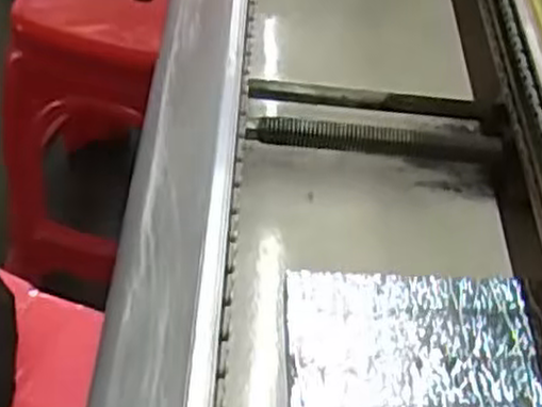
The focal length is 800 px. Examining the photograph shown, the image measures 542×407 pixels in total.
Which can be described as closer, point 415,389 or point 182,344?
point 182,344

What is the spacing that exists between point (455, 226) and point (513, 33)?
0.458 feet

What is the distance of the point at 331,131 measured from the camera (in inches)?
21.87

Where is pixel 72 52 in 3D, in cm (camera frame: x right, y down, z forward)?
(-22.8, -17.5, 98.8)

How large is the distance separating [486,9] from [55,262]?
76.2 cm

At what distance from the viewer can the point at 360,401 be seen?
0.44 m

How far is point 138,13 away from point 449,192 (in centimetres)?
58.8

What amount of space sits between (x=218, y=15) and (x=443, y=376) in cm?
25.4

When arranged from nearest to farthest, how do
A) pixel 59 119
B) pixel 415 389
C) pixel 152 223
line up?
pixel 152 223, pixel 415 389, pixel 59 119

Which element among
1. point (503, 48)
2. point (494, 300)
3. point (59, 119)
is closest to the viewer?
point (494, 300)

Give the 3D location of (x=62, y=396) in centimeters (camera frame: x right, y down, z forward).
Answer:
(-15.1, 14.2, 60.6)

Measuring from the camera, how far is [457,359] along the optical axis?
1.520 ft

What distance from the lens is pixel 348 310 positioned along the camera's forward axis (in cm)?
48.5

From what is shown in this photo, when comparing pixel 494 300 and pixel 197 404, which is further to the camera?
pixel 494 300

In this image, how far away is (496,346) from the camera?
472mm

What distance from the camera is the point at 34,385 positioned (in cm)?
61.2

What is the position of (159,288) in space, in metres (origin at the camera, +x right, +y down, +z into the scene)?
(-0.047, 0.036, 0.351)

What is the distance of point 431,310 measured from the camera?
1.610 feet

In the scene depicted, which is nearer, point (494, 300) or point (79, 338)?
point (494, 300)

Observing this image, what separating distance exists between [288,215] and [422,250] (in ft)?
0.32

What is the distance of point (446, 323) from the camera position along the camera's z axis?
48.4 centimetres

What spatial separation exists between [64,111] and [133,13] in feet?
0.49

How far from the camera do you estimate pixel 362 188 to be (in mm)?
576
